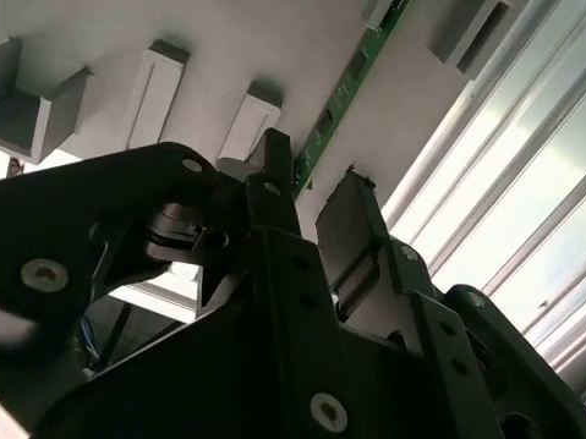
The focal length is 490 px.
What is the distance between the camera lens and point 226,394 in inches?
2.77

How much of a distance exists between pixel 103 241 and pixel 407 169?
18.6cm

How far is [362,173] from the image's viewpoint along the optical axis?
247mm

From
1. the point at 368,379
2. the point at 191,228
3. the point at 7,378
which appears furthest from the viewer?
the point at 191,228

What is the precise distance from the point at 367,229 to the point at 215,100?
0.125 m

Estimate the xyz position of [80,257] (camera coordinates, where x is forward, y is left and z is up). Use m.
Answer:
(0.075, 0.033, -0.006)

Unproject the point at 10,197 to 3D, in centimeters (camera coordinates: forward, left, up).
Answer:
(7.8, 4.7, 0.4)

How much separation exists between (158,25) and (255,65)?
0.151ft

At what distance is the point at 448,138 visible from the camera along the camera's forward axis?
245 mm

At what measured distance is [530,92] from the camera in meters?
0.230

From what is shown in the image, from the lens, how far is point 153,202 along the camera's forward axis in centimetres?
9.8

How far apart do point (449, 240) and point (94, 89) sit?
0.675 feet

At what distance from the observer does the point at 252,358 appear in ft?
0.256

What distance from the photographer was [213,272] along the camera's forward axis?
11.1 cm

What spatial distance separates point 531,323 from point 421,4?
21.8 cm

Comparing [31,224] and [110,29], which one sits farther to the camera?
[110,29]

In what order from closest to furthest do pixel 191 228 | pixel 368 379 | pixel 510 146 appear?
pixel 368 379 → pixel 191 228 → pixel 510 146

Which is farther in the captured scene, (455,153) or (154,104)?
(455,153)

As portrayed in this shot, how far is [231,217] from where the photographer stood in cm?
11.1

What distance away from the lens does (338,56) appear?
215mm

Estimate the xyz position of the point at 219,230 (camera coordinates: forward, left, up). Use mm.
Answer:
(110, 17, -2)

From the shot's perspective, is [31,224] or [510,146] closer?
[31,224]
